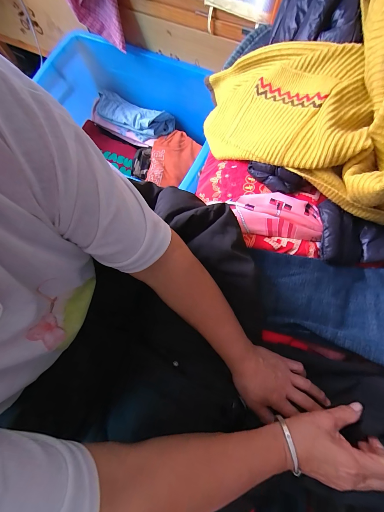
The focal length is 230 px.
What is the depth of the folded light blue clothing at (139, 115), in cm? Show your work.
Edge pixels: (98, 100), (175, 128)
Real size ≈ 31.6 cm
Size in pixels = √((175 - 98)² + (128 - 100)²) = 82 px
Distance = focal length · real size / size in pixels = 230 · 31.6 / 82 = 88.6 cm
